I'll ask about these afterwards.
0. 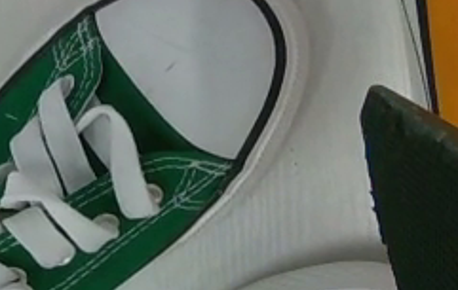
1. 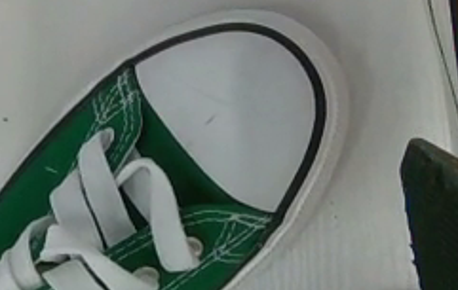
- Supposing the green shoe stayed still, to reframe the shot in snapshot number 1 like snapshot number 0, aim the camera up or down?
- down
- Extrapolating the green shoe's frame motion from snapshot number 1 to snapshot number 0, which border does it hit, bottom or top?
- top
